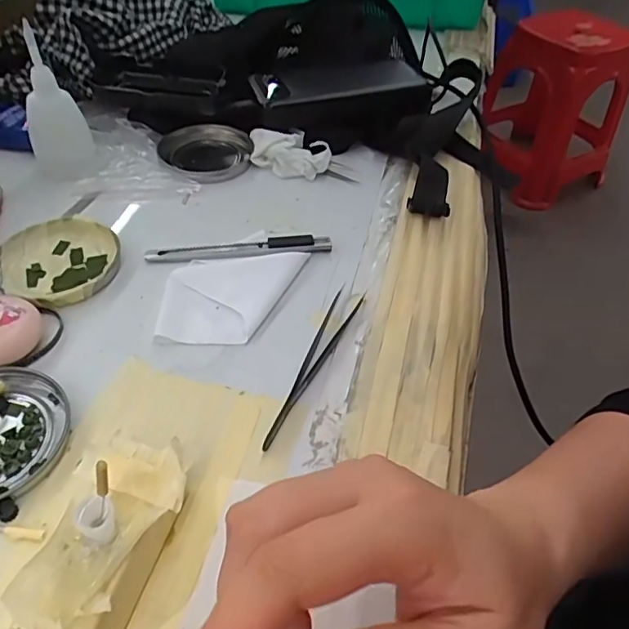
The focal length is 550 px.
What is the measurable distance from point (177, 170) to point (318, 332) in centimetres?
19.6

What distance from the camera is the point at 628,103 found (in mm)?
1835

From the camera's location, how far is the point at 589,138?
1912mm

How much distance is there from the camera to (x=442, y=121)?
0.479 meters

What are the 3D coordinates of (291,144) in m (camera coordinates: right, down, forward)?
(-0.019, -0.140, 0.454)

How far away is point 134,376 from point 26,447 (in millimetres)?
64

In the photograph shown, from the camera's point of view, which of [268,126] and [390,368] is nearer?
[390,368]

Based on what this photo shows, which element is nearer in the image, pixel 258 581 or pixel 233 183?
pixel 258 581

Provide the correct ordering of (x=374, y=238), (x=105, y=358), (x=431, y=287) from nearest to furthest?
(x=105, y=358) → (x=431, y=287) → (x=374, y=238)

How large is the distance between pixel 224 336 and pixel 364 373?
0.087m

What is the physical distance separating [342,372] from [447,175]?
0.644 feet

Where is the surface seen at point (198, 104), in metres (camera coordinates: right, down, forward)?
(-0.096, -0.175, 0.459)

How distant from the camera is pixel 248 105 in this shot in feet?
1.557

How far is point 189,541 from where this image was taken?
249 millimetres

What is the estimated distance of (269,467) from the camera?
0.273 meters

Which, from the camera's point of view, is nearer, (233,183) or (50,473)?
(50,473)

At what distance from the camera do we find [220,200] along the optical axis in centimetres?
42.6

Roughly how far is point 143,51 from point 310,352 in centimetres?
37.2

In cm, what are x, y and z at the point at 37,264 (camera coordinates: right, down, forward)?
(-18.4, -3.3, 36.7)

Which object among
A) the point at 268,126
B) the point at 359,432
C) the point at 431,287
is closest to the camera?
the point at 359,432

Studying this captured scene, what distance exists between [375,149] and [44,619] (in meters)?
0.420

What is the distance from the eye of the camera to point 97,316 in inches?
13.42

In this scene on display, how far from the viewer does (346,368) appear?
1.050 ft
